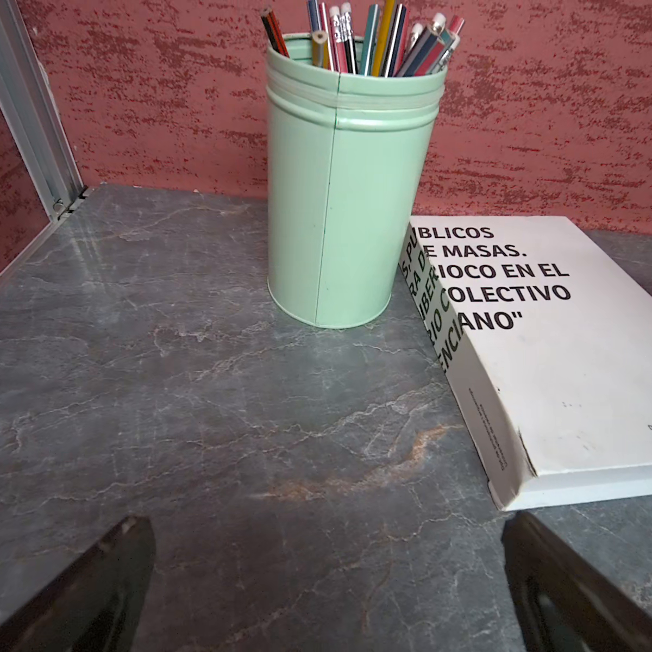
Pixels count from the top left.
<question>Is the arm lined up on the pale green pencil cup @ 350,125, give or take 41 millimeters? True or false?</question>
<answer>False</answer>
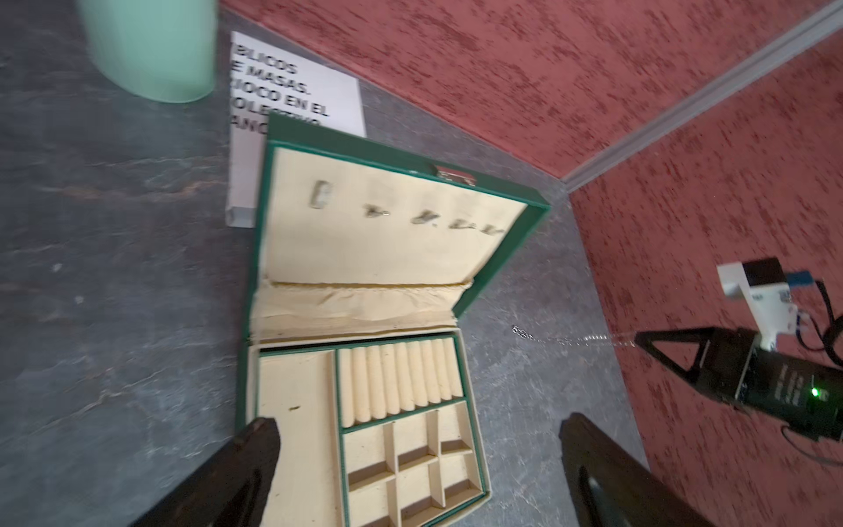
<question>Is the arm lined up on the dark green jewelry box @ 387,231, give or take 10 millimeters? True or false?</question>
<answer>False</answer>
